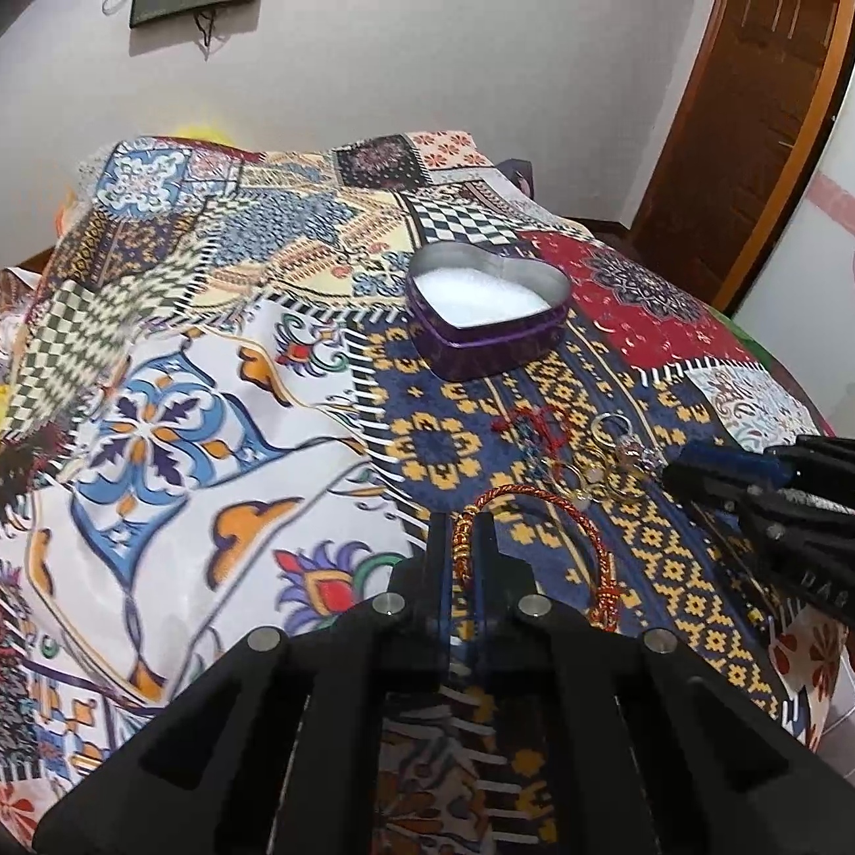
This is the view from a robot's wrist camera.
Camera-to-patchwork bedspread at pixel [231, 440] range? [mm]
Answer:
Around 141 millimetres
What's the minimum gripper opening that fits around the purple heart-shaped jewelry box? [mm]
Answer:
Around 90 millimetres
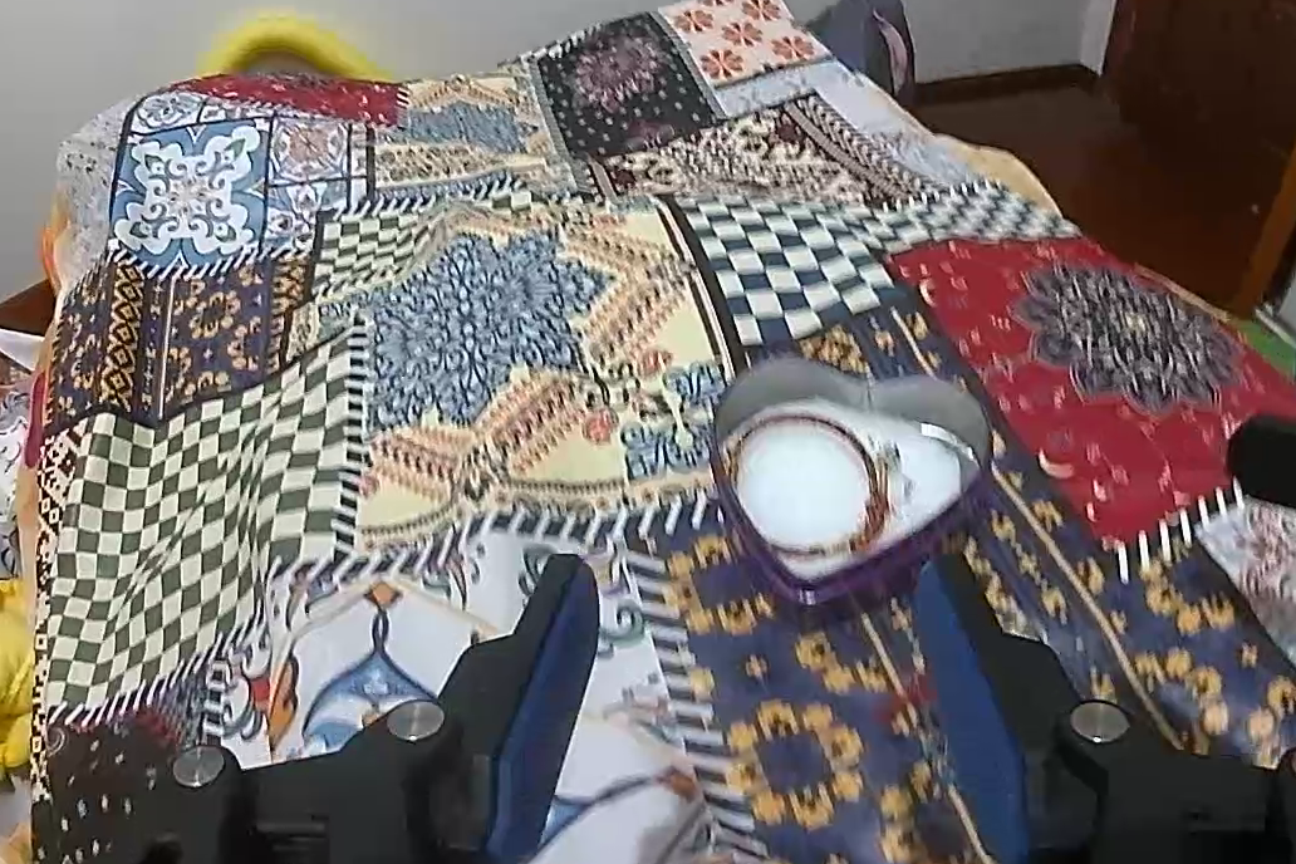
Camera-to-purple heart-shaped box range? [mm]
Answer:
Around 287 millimetres
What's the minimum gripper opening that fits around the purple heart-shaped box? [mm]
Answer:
Around 89 millimetres
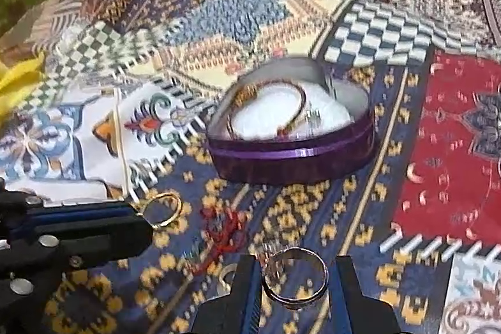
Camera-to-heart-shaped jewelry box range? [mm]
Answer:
Around 218 millimetres
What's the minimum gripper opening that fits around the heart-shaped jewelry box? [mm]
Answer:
Around 98 millimetres
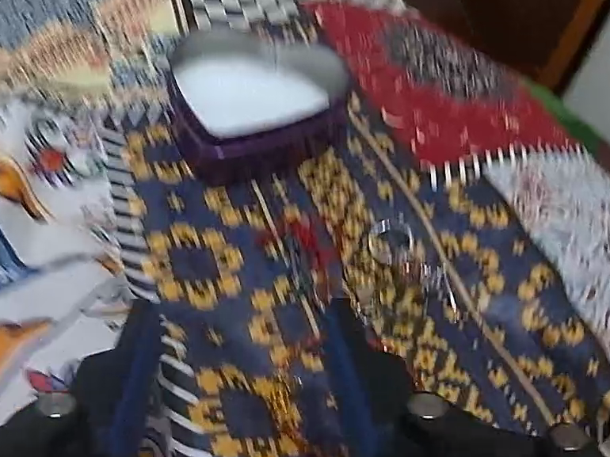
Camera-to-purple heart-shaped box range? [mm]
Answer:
Around 249 millimetres
